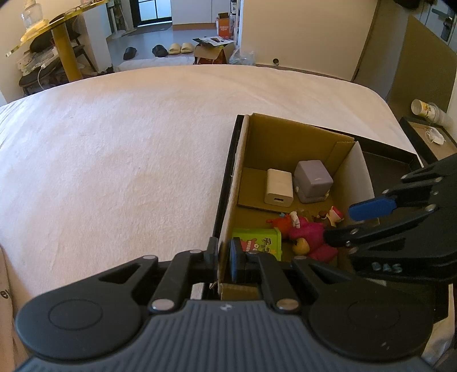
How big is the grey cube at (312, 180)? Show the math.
Physical span ~ 5.8 cm
Endpoints: (310, 160), (315, 202)
Span in the image = sqrt((315 - 310)**2 + (202 - 160)**2) = 42 px
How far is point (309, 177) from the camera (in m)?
0.262
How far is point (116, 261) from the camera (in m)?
0.246
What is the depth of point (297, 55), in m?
1.271
